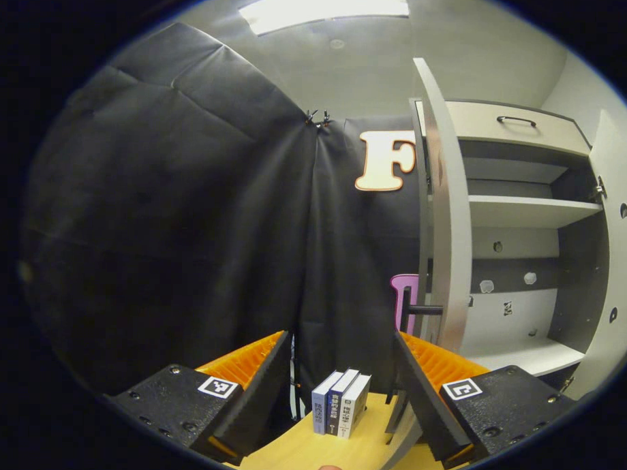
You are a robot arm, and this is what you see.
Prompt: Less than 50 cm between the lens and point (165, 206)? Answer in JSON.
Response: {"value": true}

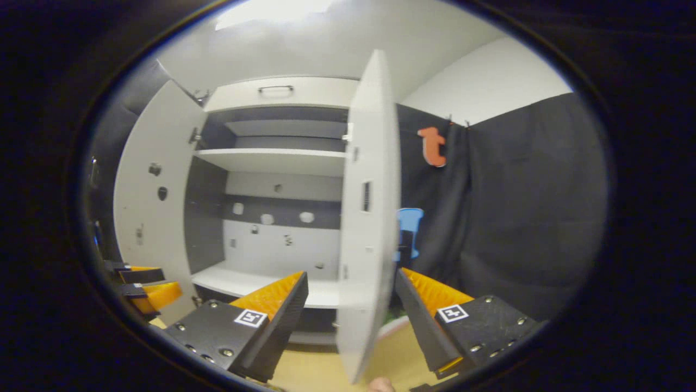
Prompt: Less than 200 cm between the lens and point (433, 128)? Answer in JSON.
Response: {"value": true}

